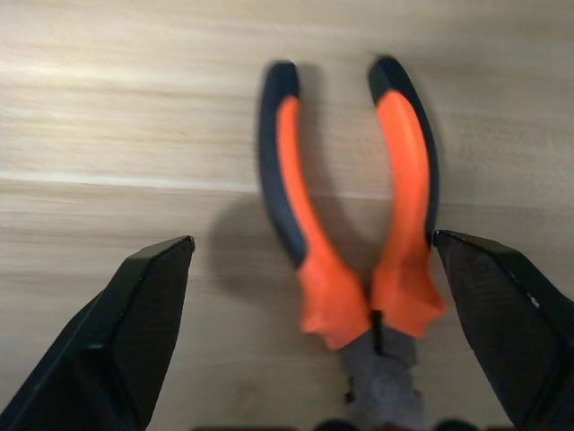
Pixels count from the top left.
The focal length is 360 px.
Operator: Tell me how far into the scene the orange-and-black pliers located at (x=406, y=215) sits, measured from the camera. Give it in cm. No need to be exact.
Robot: About 11 cm
Operator: I want to know how far the spot at (x=291, y=155) is from the camera. Give it in cm. No need to be exact.
Robot: About 11 cm
Operator: Quick check: how far is the spot at (x=544, y=382) from the orange-and-black pliers located at (x=406, y=215)? Give it in cm. No need to be exact.
Robot: About 5 cm
